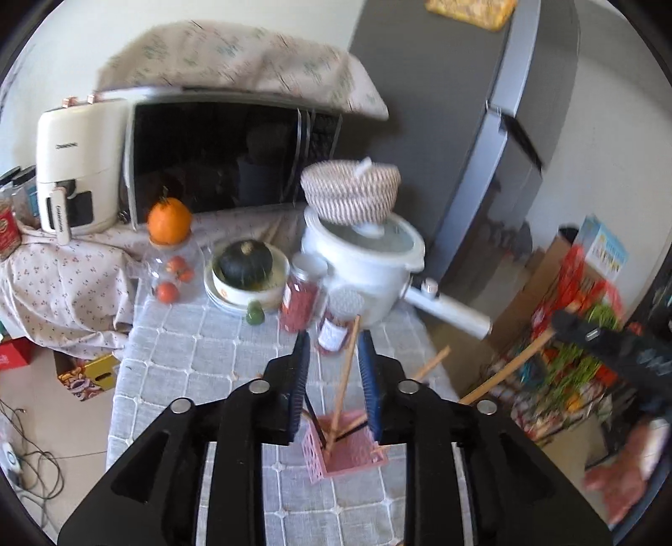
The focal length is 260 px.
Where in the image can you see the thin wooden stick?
(343, 384)

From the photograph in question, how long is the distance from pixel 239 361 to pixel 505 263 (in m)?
2.345

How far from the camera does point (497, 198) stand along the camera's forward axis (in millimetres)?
568

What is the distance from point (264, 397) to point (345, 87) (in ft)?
1.908

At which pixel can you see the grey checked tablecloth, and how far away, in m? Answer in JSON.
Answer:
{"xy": [201, 360], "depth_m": 0.367}

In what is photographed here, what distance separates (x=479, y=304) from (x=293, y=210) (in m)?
1.203

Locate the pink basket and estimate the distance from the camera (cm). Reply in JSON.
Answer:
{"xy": [348, 452], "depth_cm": 28.3}

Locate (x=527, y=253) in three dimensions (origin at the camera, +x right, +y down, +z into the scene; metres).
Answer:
(1.886, -0.211, 2.032)

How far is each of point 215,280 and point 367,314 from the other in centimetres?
28.8

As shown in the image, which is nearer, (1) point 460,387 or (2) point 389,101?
(2) point 389,101

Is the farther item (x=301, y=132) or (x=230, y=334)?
(x=301, y=132)

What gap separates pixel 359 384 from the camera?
0.419 m

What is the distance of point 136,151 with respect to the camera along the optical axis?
31.5 cm

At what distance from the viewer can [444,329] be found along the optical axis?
106.0 centimetres

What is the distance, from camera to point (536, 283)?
0.849m

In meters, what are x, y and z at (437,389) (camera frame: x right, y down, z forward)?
(0.193, 0.220, 0.432)

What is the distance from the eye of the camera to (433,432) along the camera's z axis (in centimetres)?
5.7

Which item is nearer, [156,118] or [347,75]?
[156,118]

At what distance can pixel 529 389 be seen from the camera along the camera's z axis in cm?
43.4

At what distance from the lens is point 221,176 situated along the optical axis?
462 mm
